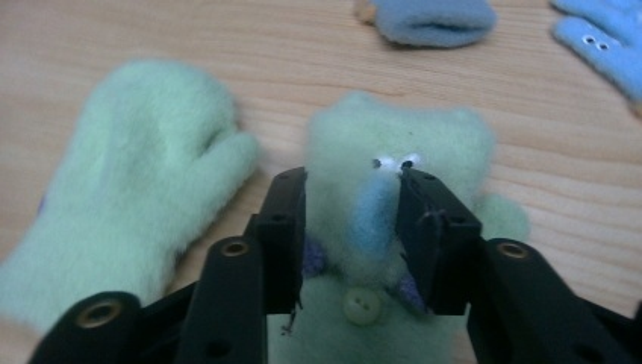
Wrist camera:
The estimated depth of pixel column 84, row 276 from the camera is 107 mm.
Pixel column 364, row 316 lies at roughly 85 mm from the camera.
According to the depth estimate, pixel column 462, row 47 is 178 mm from the camera.
